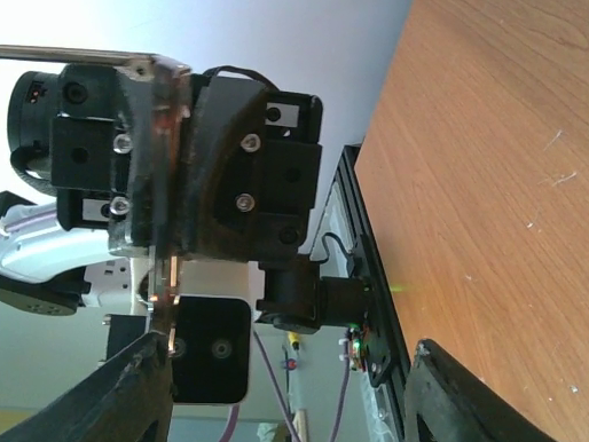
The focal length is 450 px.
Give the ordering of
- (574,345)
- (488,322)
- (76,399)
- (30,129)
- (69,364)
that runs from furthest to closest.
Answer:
1. (69,364)
2. (488,322)
3. (574,345)
4. (30,129)
5. (76,399)

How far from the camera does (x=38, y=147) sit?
0.735ft

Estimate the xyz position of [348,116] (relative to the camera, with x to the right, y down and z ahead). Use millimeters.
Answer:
(92, -177, 750)

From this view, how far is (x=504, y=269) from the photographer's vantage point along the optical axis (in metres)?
0.337

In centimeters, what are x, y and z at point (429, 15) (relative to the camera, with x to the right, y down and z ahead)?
(15.3, -23.4, 49.9)

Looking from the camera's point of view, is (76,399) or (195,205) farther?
(195,205)

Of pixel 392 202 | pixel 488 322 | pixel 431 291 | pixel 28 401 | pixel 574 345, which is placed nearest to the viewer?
pixel 574 345

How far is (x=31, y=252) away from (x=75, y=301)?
9.8 centimetres

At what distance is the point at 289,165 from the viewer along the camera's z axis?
0.181m

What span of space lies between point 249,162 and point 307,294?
1.302 ft

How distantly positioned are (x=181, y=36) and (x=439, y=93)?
15.40 inches

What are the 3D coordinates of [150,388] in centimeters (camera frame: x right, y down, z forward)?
(-2.7, 3.2, 8.6)

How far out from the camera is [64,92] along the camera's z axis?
6.04 inches

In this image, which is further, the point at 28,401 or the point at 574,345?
the point at 28,401

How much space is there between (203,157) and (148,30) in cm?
61.7

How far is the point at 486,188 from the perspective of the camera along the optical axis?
0.367m

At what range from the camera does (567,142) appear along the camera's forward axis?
28.5 cm

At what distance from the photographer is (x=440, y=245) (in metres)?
0.433

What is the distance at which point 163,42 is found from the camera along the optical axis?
0.648 meters

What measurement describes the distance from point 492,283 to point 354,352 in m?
0.273

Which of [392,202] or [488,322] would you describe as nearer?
[488,322]

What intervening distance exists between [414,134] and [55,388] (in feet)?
4.432

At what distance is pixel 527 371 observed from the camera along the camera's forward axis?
11.98 inches
